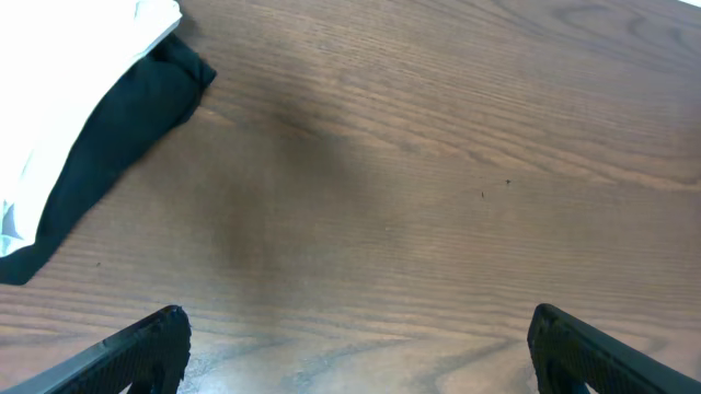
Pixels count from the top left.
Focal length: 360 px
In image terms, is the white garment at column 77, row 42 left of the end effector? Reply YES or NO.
YES.
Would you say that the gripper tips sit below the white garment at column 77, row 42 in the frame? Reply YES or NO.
YES.
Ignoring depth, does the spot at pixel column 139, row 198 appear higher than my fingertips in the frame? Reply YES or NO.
YES.
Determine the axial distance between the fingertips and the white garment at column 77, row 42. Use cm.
Approx. 18.0 cm.
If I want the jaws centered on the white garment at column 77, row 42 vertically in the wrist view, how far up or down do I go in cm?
Up 6.2 cm.
